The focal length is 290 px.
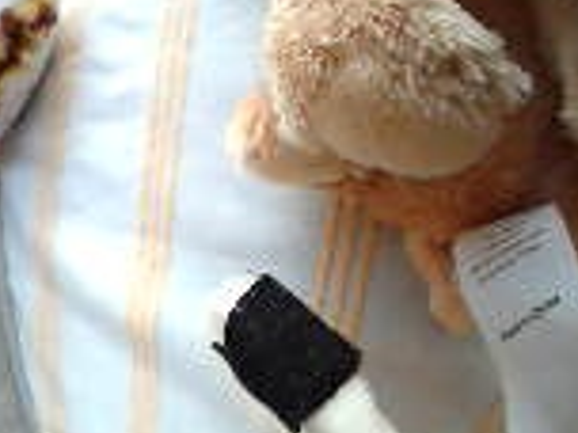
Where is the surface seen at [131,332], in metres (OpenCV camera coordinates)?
(-0.060, 0.044, 0.094)

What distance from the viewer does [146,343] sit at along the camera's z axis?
9.2 centimetres

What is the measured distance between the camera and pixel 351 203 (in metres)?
0.085

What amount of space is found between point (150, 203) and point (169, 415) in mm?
84

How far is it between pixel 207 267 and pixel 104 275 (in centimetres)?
4.8

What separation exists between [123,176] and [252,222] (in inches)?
2.16

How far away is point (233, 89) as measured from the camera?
0.095m

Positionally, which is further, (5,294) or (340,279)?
(5,294)

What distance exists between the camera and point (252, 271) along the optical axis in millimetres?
88

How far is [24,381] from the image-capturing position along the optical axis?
10.2 cm

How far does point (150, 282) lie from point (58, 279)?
57 millimetres

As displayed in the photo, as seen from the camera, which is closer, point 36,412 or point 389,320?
point 389,320

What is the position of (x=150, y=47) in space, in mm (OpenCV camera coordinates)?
(-48, -72, 104)

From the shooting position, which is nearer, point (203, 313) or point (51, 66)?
point (203, 313)

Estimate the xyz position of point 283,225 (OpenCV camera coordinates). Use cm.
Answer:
(-0.2, 0.3, 8.8)

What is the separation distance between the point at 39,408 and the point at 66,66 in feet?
0.656

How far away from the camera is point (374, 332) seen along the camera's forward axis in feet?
0.263

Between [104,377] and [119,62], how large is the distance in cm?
14.0

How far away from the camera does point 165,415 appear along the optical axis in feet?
0.287

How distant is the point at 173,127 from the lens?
98 mm

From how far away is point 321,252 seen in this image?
85 millimetres
